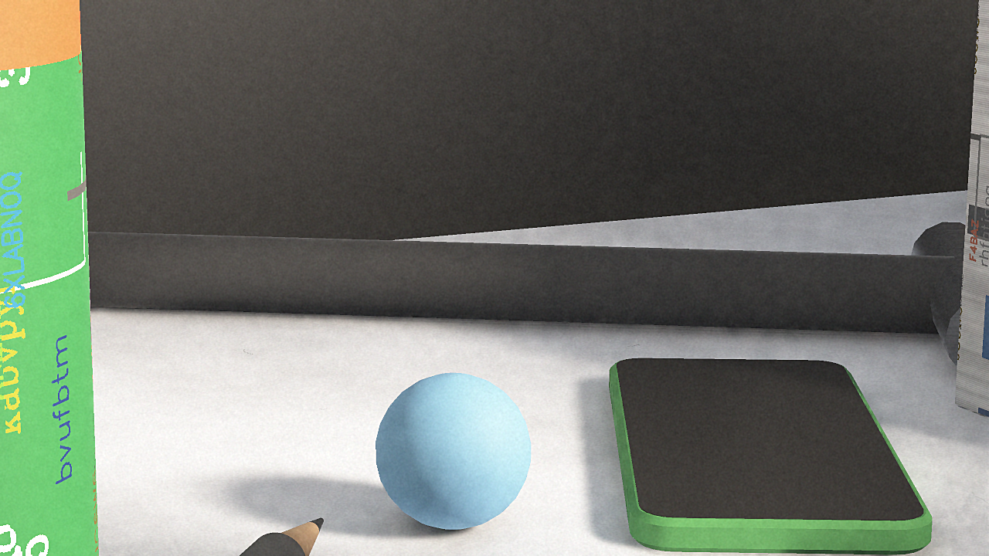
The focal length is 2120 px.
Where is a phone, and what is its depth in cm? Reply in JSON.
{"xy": [759, 459], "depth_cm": 52.4}
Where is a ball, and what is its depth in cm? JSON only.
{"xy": [453, 451], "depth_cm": 47.7}
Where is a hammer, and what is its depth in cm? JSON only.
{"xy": [538, 282], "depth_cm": 67.8}
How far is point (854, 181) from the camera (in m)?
1.031
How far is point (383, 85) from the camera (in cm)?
91.3
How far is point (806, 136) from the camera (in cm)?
101.3
